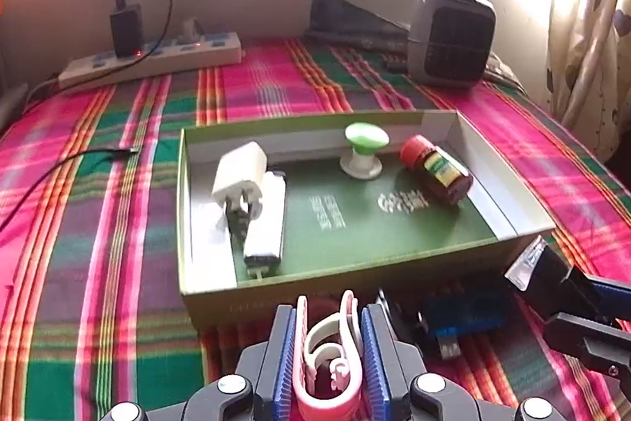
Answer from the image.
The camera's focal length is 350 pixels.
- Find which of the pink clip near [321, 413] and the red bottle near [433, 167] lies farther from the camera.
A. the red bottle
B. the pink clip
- A
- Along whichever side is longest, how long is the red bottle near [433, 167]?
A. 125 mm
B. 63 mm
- B
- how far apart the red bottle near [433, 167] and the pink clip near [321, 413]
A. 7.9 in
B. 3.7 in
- A
